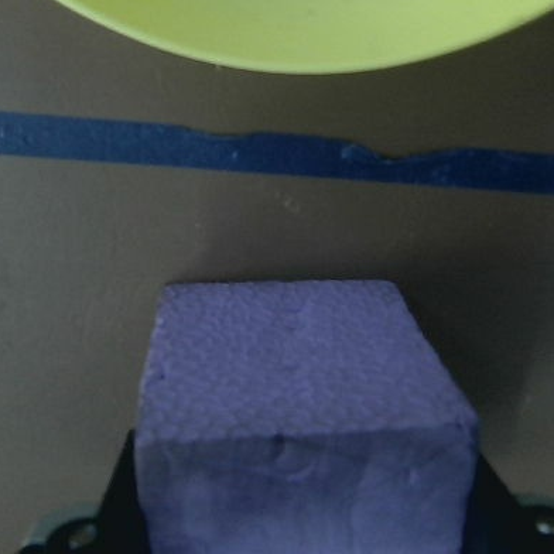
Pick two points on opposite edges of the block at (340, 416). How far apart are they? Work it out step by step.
Real size ≈ 6.0 cm
Edge pixels: (139, 416), (476, 416)
Apparent size = 476 - 139 = 337 px
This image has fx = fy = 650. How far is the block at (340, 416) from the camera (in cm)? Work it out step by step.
Distance from the camera = focal length × real size / apparent size = 650 × 6.0 / 337 = 11.6 cm
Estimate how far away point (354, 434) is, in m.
0.111
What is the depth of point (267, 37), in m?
0.132
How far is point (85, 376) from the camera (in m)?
0.177
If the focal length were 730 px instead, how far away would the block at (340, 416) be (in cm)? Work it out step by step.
Distance from the camera = focal length × real size / apparent size = 730 × 6.0 / 337 = 13.0 cm
